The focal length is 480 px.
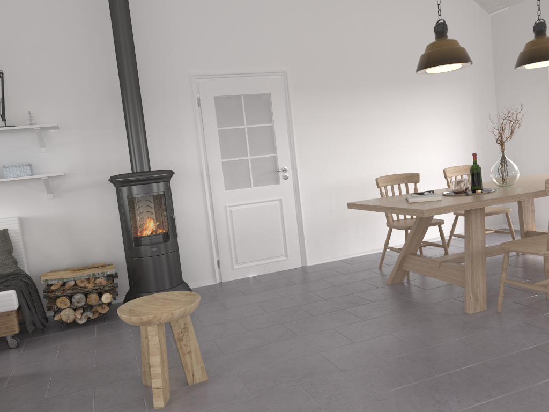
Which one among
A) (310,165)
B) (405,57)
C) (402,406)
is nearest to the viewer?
(402,406)

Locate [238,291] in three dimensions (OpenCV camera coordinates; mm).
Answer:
(-334, 790, 4390)

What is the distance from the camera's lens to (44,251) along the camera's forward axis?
13.9 ft

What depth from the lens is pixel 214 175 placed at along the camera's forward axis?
186 inches

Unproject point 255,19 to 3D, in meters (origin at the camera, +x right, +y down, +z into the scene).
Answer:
(-0.19, -1.88, 4.79)

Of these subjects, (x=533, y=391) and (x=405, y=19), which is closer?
(x=533, y=391)

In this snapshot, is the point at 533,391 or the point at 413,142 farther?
the point at 413,142

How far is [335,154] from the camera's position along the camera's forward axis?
5.17 metres

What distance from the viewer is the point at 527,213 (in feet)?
14.4

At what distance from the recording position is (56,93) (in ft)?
13.8

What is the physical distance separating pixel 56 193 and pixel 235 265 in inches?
71.2

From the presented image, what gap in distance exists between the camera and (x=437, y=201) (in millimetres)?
3369

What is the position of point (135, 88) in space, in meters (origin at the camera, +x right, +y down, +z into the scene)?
(-1.17, -0.99, 4.01)

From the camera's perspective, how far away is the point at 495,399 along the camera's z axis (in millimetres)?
2115

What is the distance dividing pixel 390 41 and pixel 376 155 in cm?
129

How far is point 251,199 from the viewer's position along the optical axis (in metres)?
4.88

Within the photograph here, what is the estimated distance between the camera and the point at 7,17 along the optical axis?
4.04 m

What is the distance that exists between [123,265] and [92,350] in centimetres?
128

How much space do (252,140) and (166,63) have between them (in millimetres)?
1113

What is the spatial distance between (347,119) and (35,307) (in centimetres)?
351

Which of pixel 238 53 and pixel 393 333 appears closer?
pixel 393 333

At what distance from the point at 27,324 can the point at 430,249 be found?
4004 mm

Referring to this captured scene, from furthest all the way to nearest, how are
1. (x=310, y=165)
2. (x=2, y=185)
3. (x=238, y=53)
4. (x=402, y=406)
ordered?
(x=310, y=165)
(x=238, y=53)
(x=2, y=185)
(x=402, y=406)
